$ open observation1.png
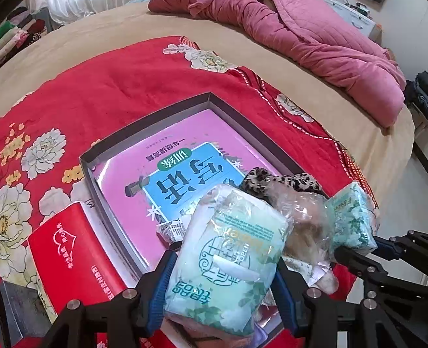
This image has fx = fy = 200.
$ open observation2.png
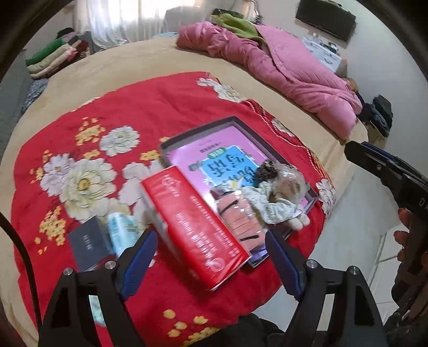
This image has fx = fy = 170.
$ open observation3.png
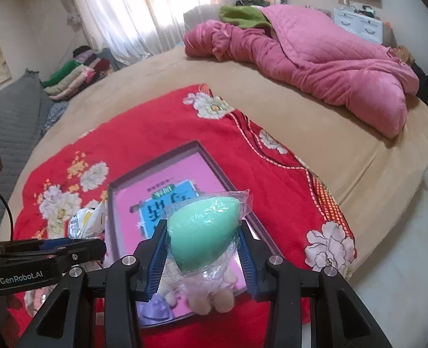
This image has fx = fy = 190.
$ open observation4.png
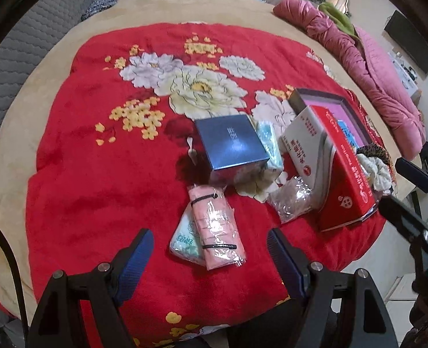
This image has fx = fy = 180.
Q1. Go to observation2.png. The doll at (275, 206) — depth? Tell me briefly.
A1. Depth: 26.0 centimetres.

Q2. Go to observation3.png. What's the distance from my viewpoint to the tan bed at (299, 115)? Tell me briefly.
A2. Looks like 44.5 centimetres.

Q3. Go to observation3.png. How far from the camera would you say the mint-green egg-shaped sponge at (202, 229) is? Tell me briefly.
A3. Estimated at 9.8 centimetres.

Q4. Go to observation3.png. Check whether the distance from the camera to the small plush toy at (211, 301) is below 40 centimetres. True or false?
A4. True.

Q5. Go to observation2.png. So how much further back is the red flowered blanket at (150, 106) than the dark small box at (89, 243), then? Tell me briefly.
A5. The red flowered blanket at (150, 106) is 24.7 centimetres farther back.

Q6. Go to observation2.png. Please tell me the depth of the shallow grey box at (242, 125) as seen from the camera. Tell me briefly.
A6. 41.5 centimetres.

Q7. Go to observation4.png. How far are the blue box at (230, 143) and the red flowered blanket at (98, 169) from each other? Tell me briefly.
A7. 18.4 centimetres or so.

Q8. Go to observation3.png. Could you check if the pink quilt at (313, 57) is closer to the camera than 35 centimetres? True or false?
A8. False.

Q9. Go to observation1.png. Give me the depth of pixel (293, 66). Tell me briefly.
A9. 50.3 centimetres or so.

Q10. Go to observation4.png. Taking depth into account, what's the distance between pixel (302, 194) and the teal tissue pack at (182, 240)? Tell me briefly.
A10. That's roughly 16.9 centimetres.

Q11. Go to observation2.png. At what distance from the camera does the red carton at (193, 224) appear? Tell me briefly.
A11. Somewhere near 20.6 centimetres.

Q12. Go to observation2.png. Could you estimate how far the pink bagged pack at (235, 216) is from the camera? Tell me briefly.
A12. I'd say 24.2 centimetres.

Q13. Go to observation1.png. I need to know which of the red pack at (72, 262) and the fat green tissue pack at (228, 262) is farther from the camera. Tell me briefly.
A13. The red pack, by depth.

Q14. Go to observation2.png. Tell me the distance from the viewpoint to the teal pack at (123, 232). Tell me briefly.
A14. Around 22.3 centimetres.

